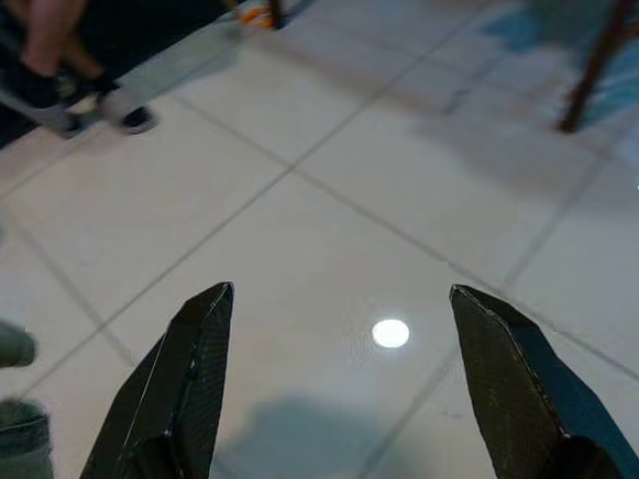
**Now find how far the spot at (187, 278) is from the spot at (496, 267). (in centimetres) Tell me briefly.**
The spot at (187, 278) lies at a distance from the spot at (496, 267) of about 63.4 centimetres.

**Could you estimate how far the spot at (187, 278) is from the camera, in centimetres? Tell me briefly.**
The camera sees the spot at (187, 278) at a depth of 96.8 centimetres.

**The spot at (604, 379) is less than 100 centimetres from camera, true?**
yes

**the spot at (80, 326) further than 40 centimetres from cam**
yes

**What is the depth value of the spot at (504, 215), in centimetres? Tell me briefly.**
Relative to the camera, the spot at (504, 215) sits at a depth of 97.1 centimetres.

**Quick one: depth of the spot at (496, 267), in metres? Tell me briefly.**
The depth of the spot at (496, 267) is 0.907 metres.

